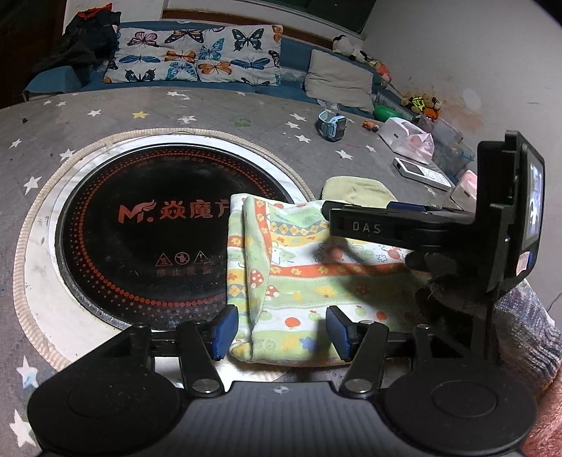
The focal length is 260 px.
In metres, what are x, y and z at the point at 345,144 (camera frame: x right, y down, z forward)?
(0.110, -0.183, 0.427)

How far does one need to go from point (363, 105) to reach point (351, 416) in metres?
2.181

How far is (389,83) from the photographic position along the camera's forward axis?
1.947 metres

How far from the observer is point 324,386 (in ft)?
0.200

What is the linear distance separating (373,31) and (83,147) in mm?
3115

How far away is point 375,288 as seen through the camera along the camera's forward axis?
202 millimetres

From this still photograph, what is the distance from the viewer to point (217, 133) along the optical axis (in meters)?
0.321

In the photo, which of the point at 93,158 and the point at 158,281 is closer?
the point at 158,281

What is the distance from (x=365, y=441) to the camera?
0.041 m

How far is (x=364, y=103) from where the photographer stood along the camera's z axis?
178.9cm

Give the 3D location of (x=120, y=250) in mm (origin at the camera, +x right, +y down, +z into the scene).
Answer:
(-130, 2, 181)

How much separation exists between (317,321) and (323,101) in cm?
192.3

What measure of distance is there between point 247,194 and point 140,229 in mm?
105

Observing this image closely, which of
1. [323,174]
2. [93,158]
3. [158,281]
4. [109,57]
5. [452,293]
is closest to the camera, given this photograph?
[452,293]

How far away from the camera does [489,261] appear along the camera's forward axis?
0.379ft

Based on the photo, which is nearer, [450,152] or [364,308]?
[364,308]

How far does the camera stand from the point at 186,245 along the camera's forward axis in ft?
0.674

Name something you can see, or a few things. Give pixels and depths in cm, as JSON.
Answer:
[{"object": "round black cooktop", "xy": [140, 229], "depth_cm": 20.0}, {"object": "patterned cloth", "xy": [316, 277], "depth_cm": 19.7}]
